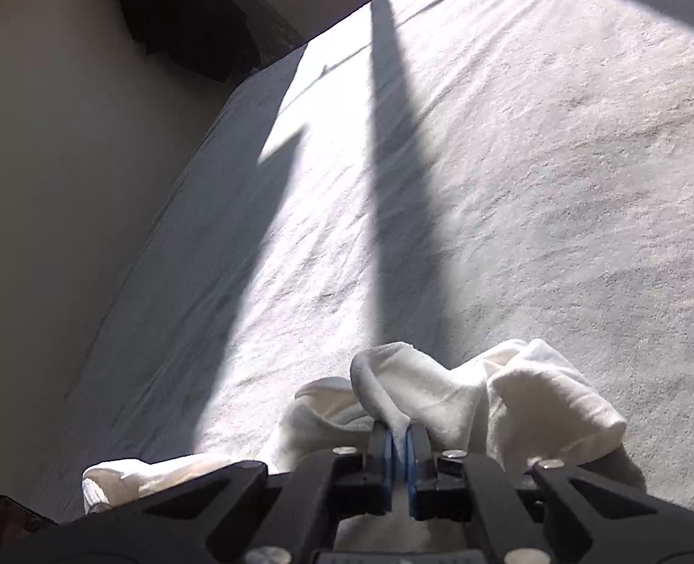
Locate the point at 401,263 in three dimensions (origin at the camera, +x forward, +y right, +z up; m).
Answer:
(0.320, 0.039, 0.014)

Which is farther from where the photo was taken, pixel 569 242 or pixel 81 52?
pixel 81 52

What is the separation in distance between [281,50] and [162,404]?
229.4 cm

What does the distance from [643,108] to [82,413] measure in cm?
94.7

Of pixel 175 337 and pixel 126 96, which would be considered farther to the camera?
pixel 126 96

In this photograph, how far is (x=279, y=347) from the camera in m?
0.367

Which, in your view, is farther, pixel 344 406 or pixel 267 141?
pixel 267 141

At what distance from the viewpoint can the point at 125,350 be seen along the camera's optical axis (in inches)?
27.94

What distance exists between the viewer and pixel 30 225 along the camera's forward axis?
1.368 m

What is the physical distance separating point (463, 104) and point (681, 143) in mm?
234

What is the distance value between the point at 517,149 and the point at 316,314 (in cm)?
20.4

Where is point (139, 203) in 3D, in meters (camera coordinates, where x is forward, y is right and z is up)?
(1.768, -0.910, 0.356)

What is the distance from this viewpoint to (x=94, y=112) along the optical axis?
66.78 inches

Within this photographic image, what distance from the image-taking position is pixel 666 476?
127 millimetres

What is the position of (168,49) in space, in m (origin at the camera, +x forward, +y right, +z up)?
(1.994, -0.974, 1.245)

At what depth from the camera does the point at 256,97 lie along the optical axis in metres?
1.290

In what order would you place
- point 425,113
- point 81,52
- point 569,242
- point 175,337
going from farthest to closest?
point 81,52
point 175,337
point 425,113
point 569,242

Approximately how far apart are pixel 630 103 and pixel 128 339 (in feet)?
2.633

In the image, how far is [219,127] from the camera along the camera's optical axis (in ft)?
4.418

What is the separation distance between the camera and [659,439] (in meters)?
0.138

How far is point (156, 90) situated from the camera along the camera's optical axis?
6.527 feet

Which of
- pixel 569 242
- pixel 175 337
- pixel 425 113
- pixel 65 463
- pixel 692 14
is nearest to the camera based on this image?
pixel 569 242

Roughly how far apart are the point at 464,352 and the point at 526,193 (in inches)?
4.63
